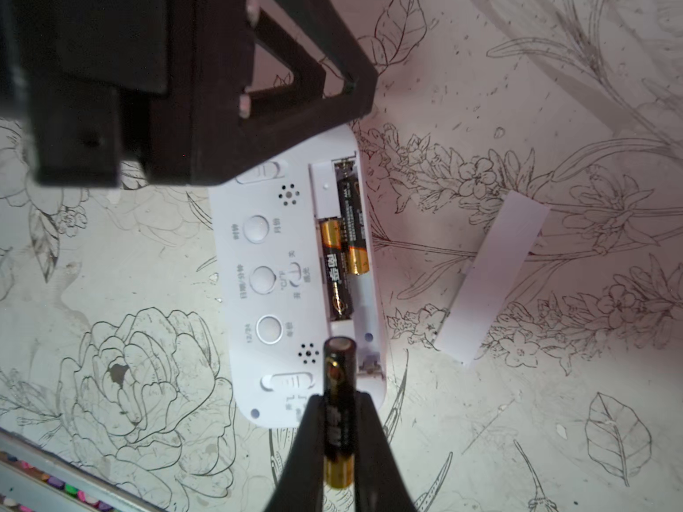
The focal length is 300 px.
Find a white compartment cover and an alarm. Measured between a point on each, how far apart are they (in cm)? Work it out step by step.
White compartment cover: pixel (496, 275), depth ≈ 17.2 cm
Alarm: pixel (288, 239), depth ≈ 14.1 cm
Difference across the image ≈ 11.6 cm
Depth difference = 17.2 − 14.1 = 3.1 cm
Straight-line distance = √(difference across the image² + depth difference²) = √(11.6² + 3.1²) = 12.0 cm
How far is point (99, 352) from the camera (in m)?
0.208
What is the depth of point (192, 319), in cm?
19.8
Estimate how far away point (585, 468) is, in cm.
17.0
